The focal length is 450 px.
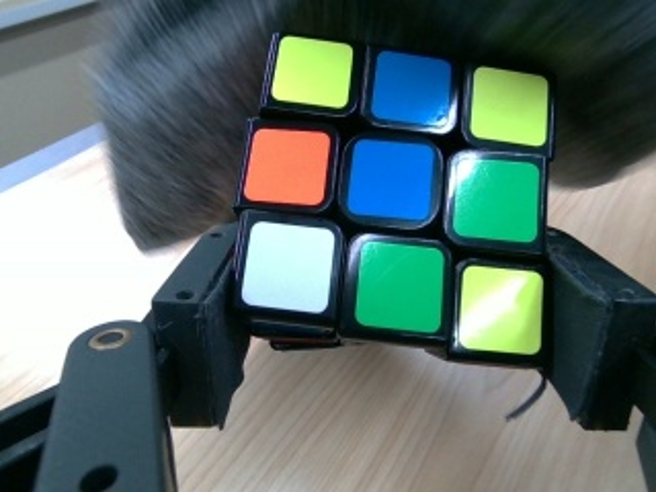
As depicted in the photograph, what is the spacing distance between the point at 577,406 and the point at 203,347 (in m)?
0.064

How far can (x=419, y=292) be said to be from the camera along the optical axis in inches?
3.23

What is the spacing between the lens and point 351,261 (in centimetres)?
8.4

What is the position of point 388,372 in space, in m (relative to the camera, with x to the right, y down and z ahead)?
(0.028, 0.058, 0.205)

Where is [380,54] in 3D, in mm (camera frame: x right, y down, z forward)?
(10, -38, 89)

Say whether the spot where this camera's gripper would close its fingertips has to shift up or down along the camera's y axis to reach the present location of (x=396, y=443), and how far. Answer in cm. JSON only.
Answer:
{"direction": "down", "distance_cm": 7.2}

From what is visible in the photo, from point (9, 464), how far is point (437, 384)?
6.53 inches

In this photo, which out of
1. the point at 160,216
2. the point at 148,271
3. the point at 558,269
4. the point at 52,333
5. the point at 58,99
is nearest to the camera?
the point at 558,269

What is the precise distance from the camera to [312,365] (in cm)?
21.4

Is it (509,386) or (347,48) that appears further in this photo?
(509,386)

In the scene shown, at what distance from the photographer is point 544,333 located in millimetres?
81

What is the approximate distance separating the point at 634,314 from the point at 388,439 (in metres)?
0.134

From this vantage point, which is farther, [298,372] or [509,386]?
[298,372]

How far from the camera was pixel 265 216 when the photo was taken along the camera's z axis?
85mm

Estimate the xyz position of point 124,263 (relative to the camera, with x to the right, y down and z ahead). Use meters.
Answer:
(-0.140, 0.012, 0.307)

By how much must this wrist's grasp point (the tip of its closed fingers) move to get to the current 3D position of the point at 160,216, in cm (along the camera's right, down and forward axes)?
(-6.9, -1.8, 4.1)

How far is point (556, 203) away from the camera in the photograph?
27.9cm

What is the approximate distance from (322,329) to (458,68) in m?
0.058

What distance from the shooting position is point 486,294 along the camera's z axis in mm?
82

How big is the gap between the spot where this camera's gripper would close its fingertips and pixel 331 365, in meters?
0.112

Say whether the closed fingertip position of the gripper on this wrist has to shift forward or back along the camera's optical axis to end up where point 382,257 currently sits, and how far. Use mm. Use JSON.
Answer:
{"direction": "back", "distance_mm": 30}

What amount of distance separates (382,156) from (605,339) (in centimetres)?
4.9

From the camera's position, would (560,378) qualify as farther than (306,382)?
No

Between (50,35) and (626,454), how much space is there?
1718 mm

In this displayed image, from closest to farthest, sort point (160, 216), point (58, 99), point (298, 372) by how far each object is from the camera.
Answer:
1. point (160, 216)
2. point (298, 372)
3. point (58, 99)

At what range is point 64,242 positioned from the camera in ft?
1.124

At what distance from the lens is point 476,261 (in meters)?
0.083
